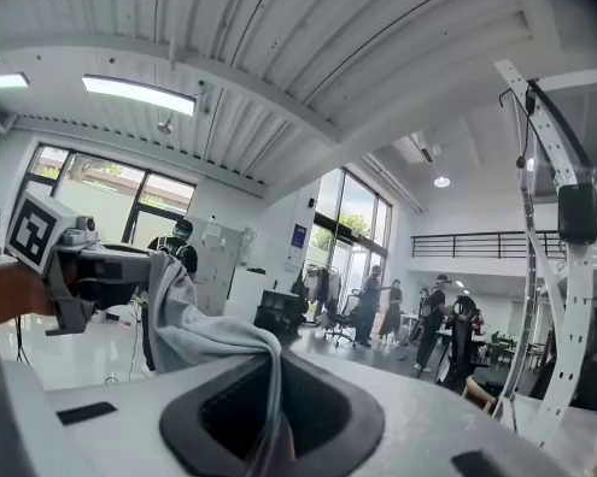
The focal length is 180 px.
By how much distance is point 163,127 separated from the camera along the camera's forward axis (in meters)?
1.482

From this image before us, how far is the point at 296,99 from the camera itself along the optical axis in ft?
5.025

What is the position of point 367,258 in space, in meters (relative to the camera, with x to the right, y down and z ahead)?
(2.200, 0.606, 5.633)

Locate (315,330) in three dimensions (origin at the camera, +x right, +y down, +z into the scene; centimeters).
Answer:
(43.6, 218.0, 397.1)

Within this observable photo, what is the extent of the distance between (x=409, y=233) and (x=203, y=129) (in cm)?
726.7

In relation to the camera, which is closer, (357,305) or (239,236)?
(239,236)

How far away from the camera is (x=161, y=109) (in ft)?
5.340

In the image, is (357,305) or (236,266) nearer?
(236,266)

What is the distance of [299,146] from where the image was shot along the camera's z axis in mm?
2214

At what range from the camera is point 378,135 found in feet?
4.817

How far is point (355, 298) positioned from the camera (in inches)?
158.19

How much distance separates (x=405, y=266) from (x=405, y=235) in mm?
1168

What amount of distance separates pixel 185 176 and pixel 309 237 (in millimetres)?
2755

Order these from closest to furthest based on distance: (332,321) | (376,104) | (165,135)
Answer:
(376,104)
(165,135)
(332,321)

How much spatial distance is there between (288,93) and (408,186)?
5.947 m

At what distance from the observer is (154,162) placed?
94.73 inches

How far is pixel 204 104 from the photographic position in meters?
1.622

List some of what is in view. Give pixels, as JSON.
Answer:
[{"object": "cloth", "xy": [208, 335]}]
